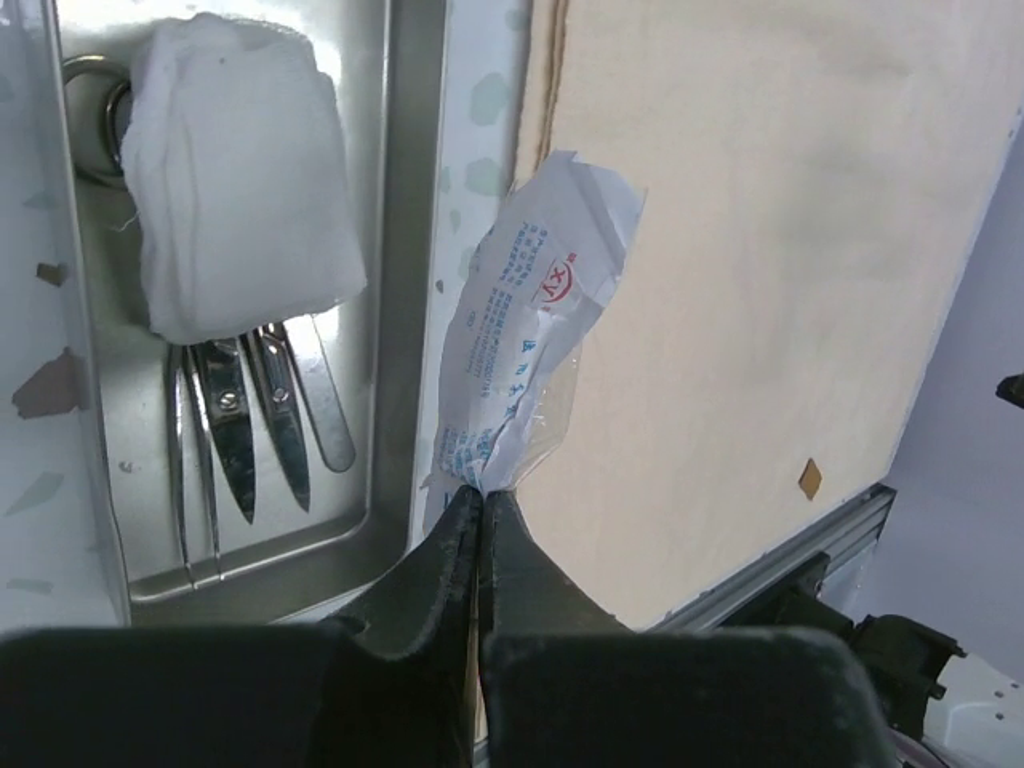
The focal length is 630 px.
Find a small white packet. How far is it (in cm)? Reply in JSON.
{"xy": [546, 268], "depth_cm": 12.3}
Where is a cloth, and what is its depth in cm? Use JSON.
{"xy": [232, 152], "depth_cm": 13.6}
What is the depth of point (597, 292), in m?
0.122
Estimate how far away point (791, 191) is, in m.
0.357
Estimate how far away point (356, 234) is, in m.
0.176
